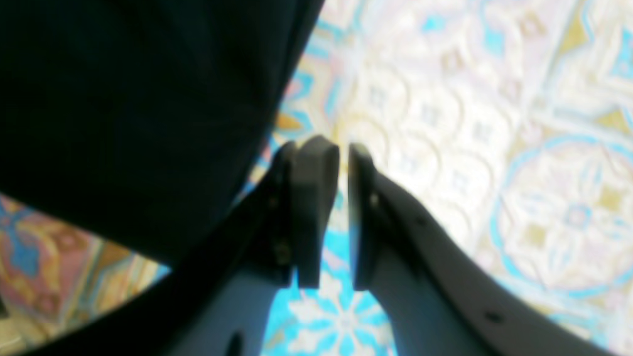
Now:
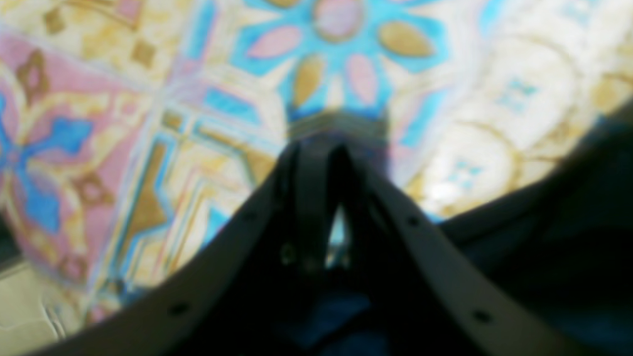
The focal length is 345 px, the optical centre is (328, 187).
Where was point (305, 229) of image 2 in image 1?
on the gripper
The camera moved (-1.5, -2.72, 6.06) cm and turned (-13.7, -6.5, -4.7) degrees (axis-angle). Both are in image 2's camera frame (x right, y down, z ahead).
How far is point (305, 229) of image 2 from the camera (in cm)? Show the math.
Match in image 1: it moves with the camera, so can't triangulate
Estimated depth ~ 9.3 cm
